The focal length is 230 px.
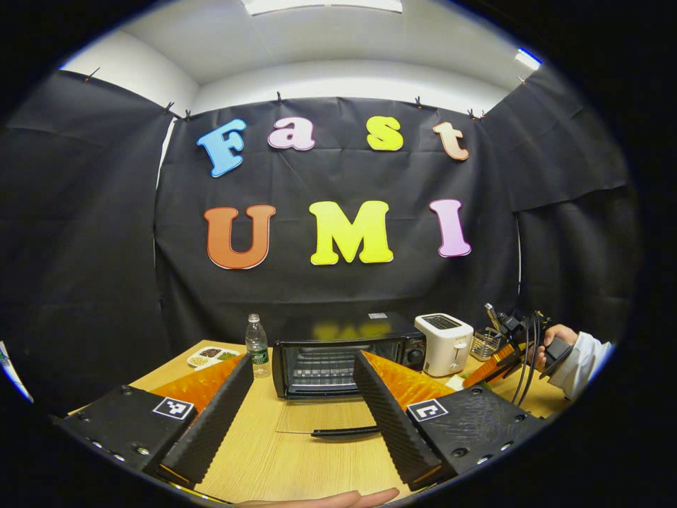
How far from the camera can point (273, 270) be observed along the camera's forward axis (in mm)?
853

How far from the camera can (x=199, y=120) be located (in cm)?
84.6

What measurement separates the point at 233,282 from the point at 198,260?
192 mm

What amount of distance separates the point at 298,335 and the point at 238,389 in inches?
14.51

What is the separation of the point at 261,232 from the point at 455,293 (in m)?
0.89

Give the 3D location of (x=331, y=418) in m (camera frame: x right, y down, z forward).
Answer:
(0.000, 0.393, 0.356)

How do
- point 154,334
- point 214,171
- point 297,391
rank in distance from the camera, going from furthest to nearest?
point 214,171 → point 154,334 → point 297,391

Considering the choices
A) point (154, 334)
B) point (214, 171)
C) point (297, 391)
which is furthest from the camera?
point (214, 171)

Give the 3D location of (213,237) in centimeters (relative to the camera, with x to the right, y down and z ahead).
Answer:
(-51.4, -8.2, 82.8)

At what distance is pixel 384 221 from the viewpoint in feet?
3.02

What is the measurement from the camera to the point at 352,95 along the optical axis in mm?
996

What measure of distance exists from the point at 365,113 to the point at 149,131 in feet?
3.62

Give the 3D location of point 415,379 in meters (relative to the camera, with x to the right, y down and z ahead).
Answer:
(0.044, 0.074, 0.097)

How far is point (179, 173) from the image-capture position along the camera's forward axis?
812mm

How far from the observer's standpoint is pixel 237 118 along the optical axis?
88.1cm

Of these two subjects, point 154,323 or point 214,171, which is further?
point 214,171

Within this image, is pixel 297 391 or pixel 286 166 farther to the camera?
pixel 286 166

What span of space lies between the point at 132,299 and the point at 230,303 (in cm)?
43.6

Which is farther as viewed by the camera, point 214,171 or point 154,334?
point 214,171

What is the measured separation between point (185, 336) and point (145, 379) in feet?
1.55

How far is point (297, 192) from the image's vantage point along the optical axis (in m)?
0.90

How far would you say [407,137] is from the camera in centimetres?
98.2

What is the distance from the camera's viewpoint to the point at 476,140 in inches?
38.12
